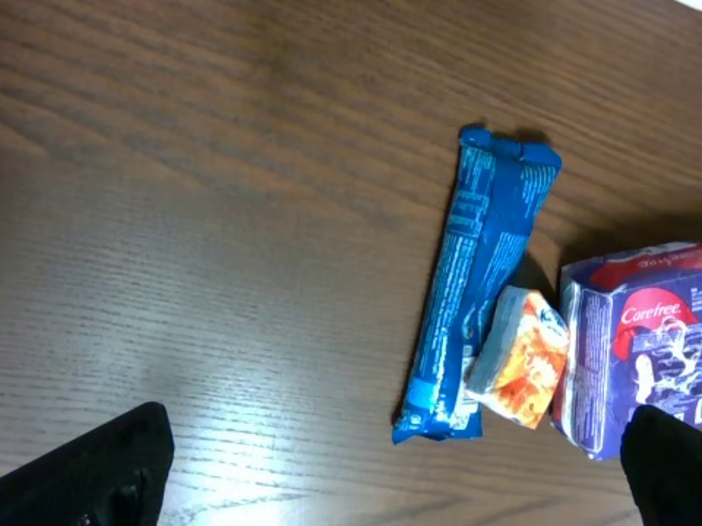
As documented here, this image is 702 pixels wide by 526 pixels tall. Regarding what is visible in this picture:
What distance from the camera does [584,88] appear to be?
285 mm

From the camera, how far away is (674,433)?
7.4 cm

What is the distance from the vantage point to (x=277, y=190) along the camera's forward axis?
26.5cm

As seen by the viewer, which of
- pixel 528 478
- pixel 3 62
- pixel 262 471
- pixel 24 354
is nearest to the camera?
pixel 3 62

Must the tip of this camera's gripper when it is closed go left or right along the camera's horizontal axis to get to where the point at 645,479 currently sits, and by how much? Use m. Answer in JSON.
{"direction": "right", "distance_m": 0.047}

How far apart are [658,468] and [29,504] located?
0.321 feet

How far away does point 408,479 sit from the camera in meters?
0.326

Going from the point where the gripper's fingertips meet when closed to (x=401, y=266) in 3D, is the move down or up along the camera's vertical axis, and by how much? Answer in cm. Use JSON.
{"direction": "up", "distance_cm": 3.2}

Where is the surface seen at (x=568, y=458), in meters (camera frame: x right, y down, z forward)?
(0.168, 0.151, 0.351)

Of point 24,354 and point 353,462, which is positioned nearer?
point 24,354

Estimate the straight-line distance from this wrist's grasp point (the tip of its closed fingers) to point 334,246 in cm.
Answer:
18.9

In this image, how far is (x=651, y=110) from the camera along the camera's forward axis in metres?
0.297

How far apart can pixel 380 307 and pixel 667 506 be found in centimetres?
21.9

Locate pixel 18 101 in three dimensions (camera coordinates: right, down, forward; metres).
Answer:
(-0.154, -0.075, 0.234)

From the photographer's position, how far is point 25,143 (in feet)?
0.784

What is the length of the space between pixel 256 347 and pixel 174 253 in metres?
0.070

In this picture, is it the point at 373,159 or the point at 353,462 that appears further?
the point at 353,462

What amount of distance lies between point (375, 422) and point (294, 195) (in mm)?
156

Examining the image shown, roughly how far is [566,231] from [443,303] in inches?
4.10

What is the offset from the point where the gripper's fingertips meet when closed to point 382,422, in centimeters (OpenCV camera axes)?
(1.3, 7.1, 21.7)

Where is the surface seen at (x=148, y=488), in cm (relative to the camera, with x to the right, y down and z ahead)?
(-3.9, 4.4, 9.6)

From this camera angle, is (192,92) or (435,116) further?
(435,116)

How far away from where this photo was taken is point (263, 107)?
0.834 ft

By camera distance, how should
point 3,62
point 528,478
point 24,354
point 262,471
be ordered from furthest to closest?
point 528,478
point 262,471
point 24,354
point 3,62

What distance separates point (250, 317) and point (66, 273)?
9.5cm

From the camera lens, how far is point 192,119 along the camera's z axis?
249mm

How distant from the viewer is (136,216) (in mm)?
255
